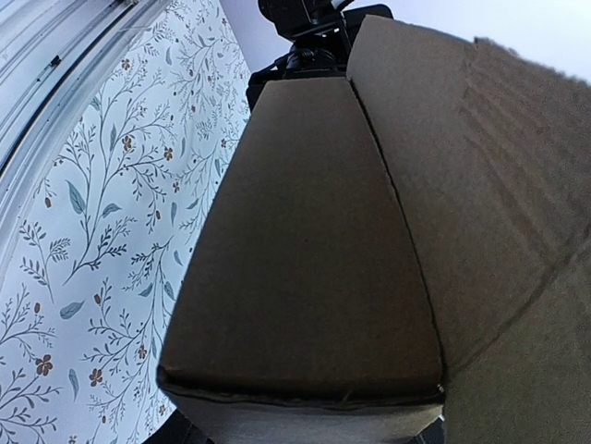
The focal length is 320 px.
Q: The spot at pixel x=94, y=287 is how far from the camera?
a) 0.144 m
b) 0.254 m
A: b)
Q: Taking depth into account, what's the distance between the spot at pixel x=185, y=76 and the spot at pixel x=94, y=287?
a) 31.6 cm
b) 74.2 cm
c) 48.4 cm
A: a)
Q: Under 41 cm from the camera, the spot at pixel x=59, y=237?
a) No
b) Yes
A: b)
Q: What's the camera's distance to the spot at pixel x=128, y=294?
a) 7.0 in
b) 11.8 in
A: b)
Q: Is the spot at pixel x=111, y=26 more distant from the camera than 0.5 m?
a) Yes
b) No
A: b)
